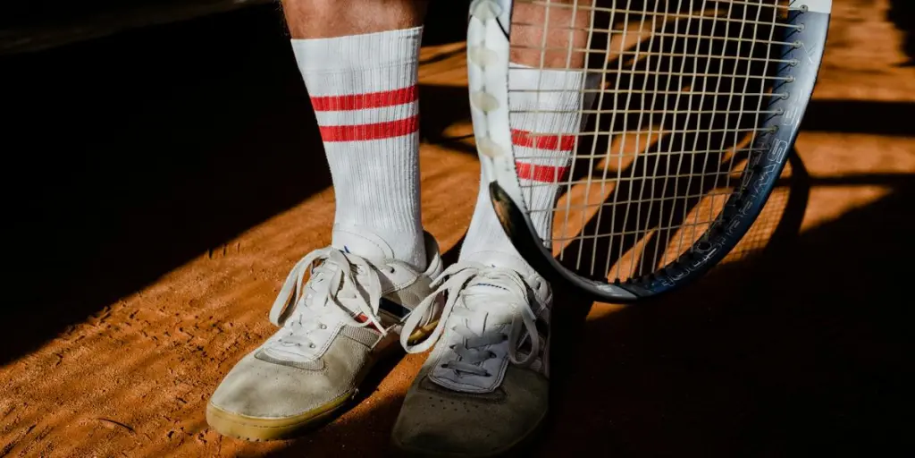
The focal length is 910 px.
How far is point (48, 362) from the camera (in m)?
0.905
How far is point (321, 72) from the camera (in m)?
0.803
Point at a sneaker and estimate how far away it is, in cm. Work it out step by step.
Location: (324, 338)
Endpoints: (229, 435), (426, 233)
Apparent span = √((426 − 229)² + (435 − 233)²) = 282 px
Real span ≈ 25.7 cm
Distance from the camera = focal length × real span ÷ apparent span = 910 × 25.7 ÷ 282 = 82.9 cm
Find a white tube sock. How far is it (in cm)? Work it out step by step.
Location: (371, 131)
Endpoints: (352, 36), (396, 258)
Apparent span = √((396 − 352)² + (258 − 36)²) = 226 px
Real span ≈ 20.4 cm
Distance from the camera = focal length × real span ÷ apparent span = 910 × 20.4 ÷ 226 = 82.1 cm
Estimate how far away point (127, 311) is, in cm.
99.2
